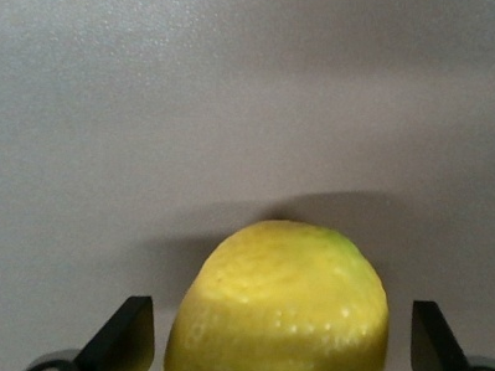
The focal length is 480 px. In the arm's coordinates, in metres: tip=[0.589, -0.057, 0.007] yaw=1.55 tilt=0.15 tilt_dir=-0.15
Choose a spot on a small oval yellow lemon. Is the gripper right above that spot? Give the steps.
Small oval yellow lemon: pixel (276, 338)
Spot straight below the gripper: (284, 309)
Offset right in the image ≈ 0.002 m
Offset up in the image ≈ 0.026 m (measured parallel to the ground, though from here the point appears below the landing spot)
Image right, in the arm's axes = (cos(yaw), sin(yaw)) = (cos(1.55), sin(1.55)) = (0.021, 1.000)
Image up, in the arm's axes = (-sin(yaw), cos(yaw)) = (-1.000, 0.021)
Move = offset right · image right + offset up · image up = 0.002 · (0.021, 1.000) + 0.026 · (-1.000, 0.021) = (-0.026, 0.003) m
Goal = tip + move = (0.589, -0.057) + (-0.026, 0.003) = (0.563, -0.054) m
Length of the move = √((-0.026)² + 0.003²) = 0.026 m
Lined up (within 0.02 m)? 0.026 ≥ 0.02, so no
